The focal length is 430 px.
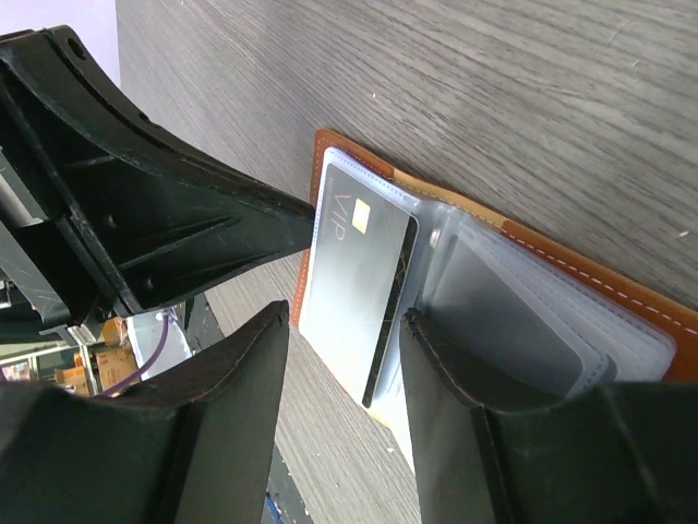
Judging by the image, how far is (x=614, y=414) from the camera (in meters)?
0.04

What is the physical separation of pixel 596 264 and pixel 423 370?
0.156ft

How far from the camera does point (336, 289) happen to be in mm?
174

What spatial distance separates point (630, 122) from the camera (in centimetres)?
8.9

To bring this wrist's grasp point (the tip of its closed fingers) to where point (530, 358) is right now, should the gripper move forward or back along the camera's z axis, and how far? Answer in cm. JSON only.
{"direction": "back", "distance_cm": 4.5}

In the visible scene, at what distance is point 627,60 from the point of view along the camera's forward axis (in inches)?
3.46

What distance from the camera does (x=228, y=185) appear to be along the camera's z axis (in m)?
0.17

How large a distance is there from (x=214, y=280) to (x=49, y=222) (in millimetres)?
60

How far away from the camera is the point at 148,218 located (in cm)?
16.2

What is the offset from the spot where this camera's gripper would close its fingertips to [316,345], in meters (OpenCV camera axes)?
(-0.013, 0.020, 0.046)

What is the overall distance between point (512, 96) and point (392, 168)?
0.162ft

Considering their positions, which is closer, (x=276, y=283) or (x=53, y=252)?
(x=53, y=252)

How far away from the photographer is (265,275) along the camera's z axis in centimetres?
26.6

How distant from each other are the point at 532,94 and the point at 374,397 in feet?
0.39

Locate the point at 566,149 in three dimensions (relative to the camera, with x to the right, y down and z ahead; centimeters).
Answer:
(5.2, -2.7, 10.1)

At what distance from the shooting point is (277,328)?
0.13 metres

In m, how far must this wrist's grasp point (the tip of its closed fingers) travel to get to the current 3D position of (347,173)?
0.05

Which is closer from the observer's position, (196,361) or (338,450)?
(196,361)

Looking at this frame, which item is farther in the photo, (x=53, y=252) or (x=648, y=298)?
(x=53, y=252)

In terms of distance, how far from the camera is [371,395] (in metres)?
0.17

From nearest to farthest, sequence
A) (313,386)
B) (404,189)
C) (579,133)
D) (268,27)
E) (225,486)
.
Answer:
(225,486) → (579,133) → (404,189) → (268,27) → (313,386)

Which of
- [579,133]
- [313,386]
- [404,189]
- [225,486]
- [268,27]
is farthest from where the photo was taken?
[313,386]

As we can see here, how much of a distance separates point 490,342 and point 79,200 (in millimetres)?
138

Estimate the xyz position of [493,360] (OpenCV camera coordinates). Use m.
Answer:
(0.039, 0.027, 0.115)

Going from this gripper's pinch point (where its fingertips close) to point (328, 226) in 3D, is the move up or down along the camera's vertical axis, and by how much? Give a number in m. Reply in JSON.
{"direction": "up", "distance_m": 0.032}

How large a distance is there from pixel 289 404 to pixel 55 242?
16.9cm

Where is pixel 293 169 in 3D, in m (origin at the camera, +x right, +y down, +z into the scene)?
(-0.028, -0.046, 0.213)
